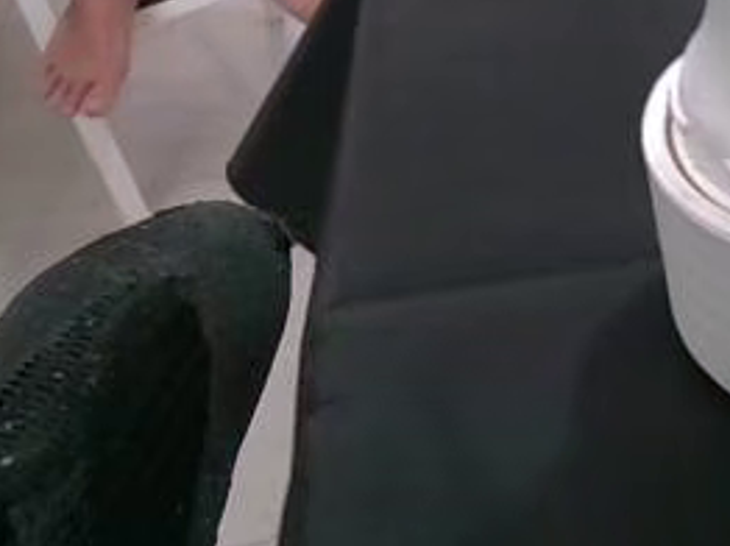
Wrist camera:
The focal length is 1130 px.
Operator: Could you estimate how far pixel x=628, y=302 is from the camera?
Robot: About 29 centimeters.
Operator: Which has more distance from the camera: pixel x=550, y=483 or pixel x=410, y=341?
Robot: Pixel x=410, y=341.
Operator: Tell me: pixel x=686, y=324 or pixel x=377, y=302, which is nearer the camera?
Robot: Pixel x=686, y=324.
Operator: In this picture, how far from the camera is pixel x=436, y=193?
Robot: About 35 centimeters.
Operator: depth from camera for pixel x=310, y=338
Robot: About 32 centimeters.
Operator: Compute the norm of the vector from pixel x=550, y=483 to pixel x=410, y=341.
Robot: About 6 centimeters.
